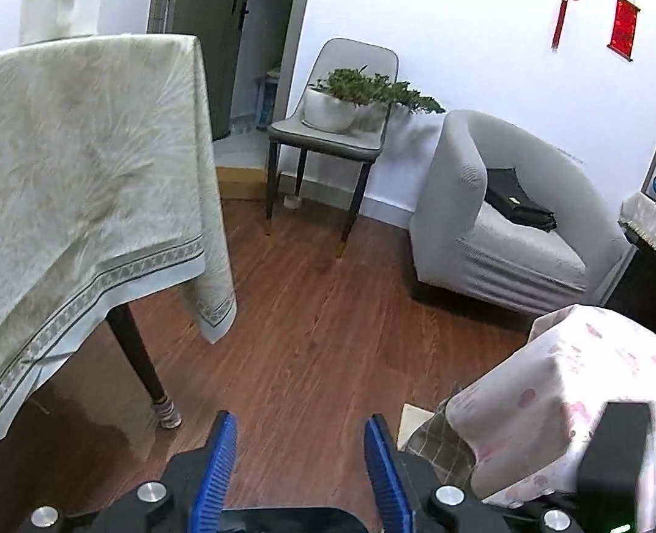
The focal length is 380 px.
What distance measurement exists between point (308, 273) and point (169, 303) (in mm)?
485

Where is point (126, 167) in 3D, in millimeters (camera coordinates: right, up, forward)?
(-188, 101, 315)

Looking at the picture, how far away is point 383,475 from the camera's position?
91 millimetres

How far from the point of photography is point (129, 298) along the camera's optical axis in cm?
37.5

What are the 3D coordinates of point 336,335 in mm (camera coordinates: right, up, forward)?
(26, -195, 1063)

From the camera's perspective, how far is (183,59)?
0.323 meters

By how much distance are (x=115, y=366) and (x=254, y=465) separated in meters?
0.428

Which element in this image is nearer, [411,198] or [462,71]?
[462,71]

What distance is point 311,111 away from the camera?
4.370ft

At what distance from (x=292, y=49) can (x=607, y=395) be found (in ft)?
5.729

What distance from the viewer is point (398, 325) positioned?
1.161 meters

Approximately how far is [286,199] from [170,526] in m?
1.729

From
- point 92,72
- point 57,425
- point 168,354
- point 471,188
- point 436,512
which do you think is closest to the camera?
point 436,512

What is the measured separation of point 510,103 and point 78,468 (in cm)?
193.9

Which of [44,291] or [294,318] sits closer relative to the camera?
[44,291]

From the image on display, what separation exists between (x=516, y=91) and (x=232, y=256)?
1.389m

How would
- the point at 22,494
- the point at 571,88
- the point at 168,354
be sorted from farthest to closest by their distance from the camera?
1. the point at 571,88
2. the point at 168,354
3. the point at 22,494

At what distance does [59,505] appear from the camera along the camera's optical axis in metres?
0.470

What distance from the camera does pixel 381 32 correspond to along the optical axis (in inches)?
55.79

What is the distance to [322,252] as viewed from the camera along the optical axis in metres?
1.446

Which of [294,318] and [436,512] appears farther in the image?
[294,318]

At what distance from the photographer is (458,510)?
0.067 meters

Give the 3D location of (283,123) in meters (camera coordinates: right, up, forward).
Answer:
(-0.158, 0.548, 1.358)
